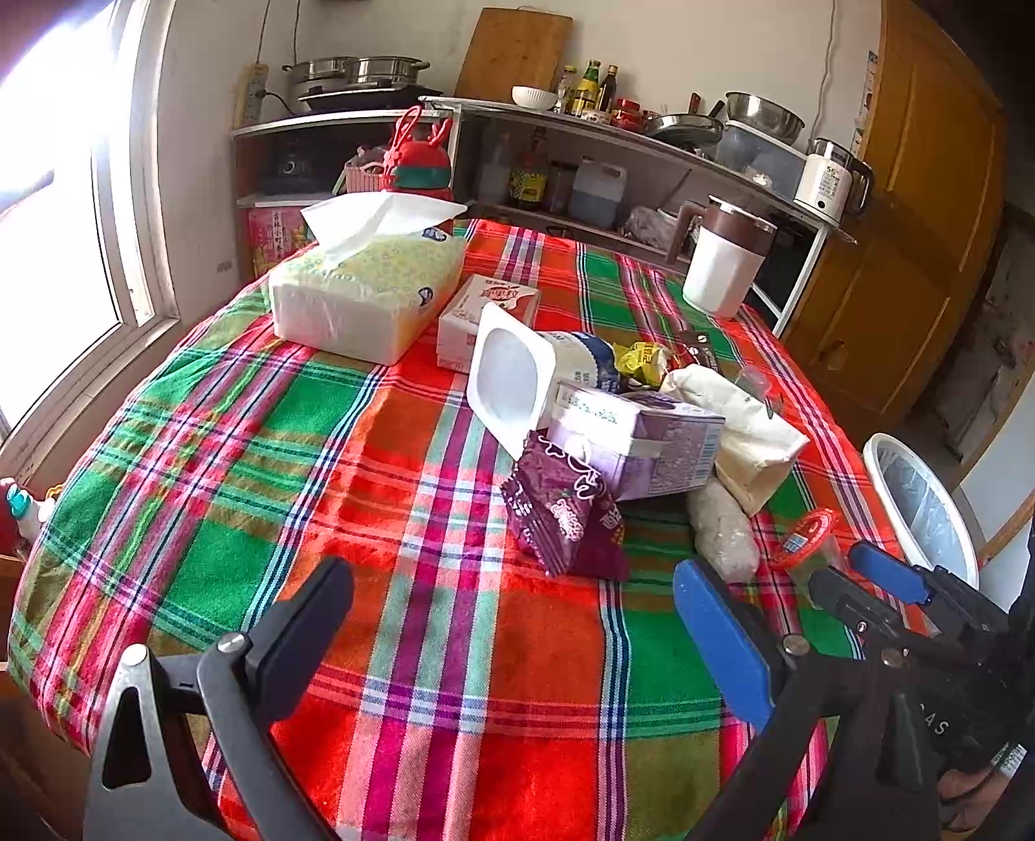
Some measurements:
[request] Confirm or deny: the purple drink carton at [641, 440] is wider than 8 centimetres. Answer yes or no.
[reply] no
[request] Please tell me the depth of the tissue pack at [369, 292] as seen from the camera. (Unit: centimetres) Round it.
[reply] 20 centimetres
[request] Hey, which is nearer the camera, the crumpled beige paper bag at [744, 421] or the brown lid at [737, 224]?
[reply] the crumpled beige paper bag
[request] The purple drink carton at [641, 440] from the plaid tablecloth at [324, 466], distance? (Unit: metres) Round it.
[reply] 0.14 metres
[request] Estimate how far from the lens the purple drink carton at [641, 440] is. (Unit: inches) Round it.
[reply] 6 inches
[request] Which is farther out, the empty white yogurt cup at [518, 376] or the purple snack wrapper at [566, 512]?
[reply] the empty white yogurt cup
